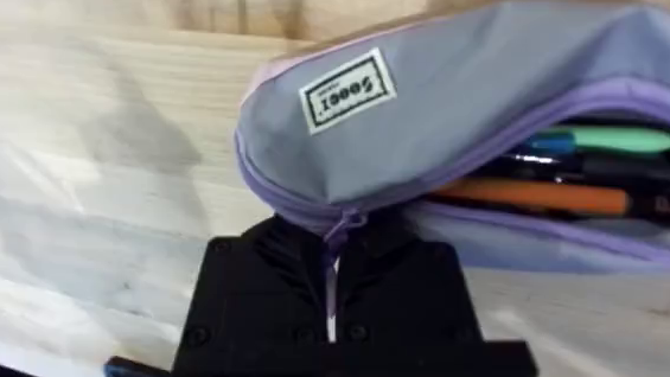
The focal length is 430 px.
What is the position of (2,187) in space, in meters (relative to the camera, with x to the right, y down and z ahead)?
(-0.256, 0.000, 0.328)

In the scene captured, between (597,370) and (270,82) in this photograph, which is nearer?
(270,82)

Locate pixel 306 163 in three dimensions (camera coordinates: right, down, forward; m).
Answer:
(-0.012, -0.011, 0.182)

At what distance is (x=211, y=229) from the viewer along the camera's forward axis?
0.949 feet

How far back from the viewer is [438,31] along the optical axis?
178 mm

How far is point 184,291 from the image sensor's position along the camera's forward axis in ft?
1.06

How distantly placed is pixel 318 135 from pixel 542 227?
100 mm

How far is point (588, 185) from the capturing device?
186 millimetres

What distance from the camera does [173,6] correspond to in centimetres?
22.5

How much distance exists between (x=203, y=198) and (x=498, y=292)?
18.8cm

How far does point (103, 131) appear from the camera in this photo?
276 millimetres

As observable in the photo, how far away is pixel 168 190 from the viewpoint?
28.3 centimetres

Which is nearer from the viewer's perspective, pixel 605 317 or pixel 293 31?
pixel 293 31

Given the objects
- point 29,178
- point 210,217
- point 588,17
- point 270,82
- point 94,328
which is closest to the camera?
point 588,17

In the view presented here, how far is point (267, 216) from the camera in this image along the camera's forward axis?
0.889 ft

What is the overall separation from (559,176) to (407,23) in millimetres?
95

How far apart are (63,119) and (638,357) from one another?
376 mm

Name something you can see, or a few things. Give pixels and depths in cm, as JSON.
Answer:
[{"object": "orange pen", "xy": [535, 196], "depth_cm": 18.5}]
